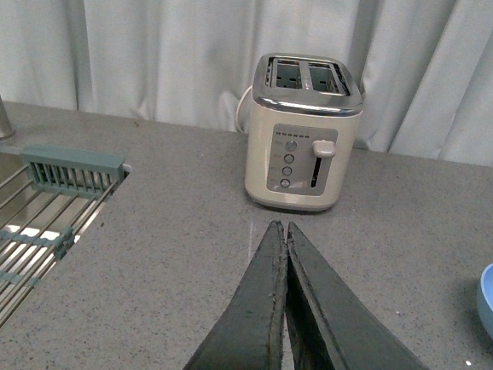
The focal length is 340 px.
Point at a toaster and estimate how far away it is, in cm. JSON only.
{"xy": [306, 110], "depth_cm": 42.8}
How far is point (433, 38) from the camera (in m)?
0.593
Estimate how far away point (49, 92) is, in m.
0.778
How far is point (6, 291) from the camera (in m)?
0.452
